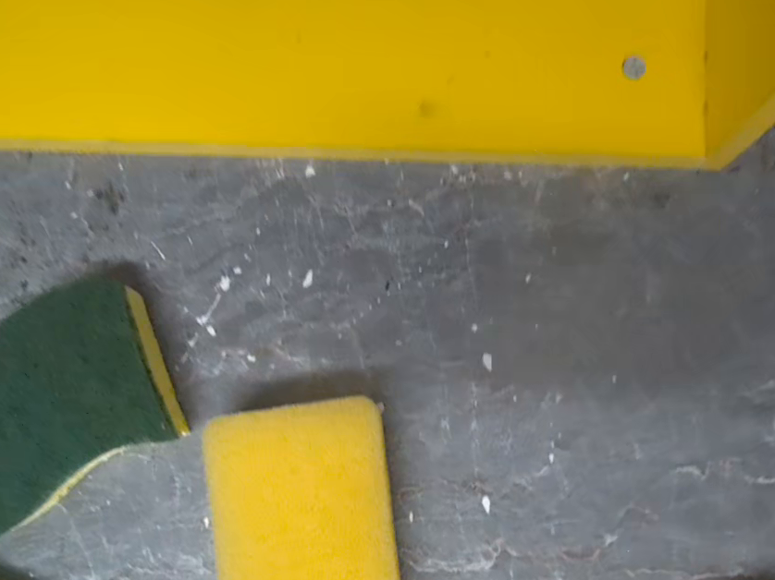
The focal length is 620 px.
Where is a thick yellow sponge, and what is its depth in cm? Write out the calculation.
Location: (297, 462)
Edges: (217, 573), (396, 553)
Apparent size = √((396 - 217)² + (573 - 553)²) = 180 px
Physical size ≈ 7.0 cm
Distance from the camera = focal length × physical size / apparent size = 620 × 7.0 / 180 = 24.1 cm
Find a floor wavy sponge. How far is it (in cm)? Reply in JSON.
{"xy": [56, 392], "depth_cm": 25.0}
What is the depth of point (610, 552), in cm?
26.4
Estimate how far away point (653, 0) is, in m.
0.264
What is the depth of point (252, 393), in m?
0.272
